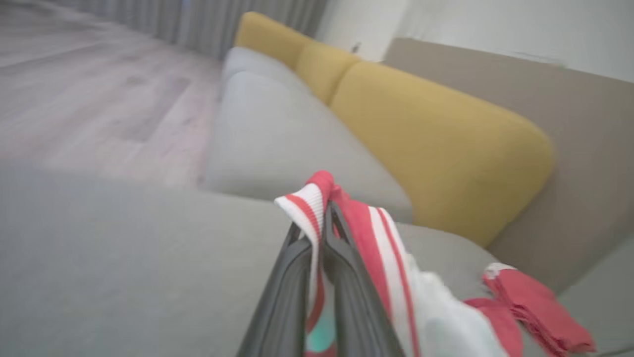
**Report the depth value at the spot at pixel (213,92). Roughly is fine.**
74in

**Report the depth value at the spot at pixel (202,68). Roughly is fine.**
92in

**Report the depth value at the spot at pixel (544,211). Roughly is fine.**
28in

